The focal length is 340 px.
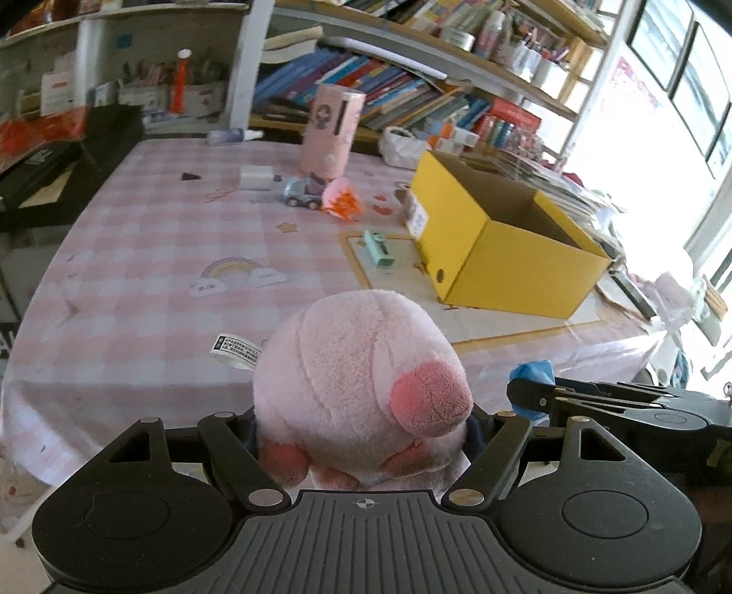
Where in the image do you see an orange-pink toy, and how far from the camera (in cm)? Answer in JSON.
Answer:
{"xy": [341, 198], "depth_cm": 43.5}

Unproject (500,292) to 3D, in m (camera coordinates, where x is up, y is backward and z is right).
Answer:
(0.029, -0.397, 0.162)

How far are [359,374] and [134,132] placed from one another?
720 mm

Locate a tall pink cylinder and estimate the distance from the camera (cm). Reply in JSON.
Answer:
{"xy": [331, 135], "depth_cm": 50.0}

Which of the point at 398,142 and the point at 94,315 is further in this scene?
the point at 398,142

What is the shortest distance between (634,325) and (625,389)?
21.25 inches

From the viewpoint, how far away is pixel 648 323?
0.591 m

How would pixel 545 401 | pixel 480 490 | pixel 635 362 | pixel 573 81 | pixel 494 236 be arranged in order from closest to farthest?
pixel 480 490 < pixel 545 401 < pixel 494 236 < pixel 635 362 < pixel 573 81

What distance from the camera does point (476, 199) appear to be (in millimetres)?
531

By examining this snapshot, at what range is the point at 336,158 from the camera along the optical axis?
0.536 meters

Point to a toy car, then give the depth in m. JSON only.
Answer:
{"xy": [299, 194], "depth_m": 0.450}

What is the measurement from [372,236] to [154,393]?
1.026 ft

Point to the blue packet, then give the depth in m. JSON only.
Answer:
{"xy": [532, 372], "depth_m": 0.210}

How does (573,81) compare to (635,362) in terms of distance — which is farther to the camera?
(573,81)

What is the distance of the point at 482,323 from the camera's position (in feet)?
1.282

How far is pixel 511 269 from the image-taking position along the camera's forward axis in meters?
0.370

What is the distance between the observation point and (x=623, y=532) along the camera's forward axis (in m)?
0.039

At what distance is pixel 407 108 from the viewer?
761 mm

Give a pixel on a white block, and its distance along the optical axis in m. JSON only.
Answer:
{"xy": [256, 175], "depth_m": 0.455}

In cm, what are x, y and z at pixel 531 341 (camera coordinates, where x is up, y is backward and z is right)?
(-3.2, -39.9, 20.8)

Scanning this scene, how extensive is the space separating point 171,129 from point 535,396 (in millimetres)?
828

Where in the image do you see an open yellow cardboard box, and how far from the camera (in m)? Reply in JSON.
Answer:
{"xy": [498, 247], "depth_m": 0.343}

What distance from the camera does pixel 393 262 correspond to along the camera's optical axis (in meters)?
0.412
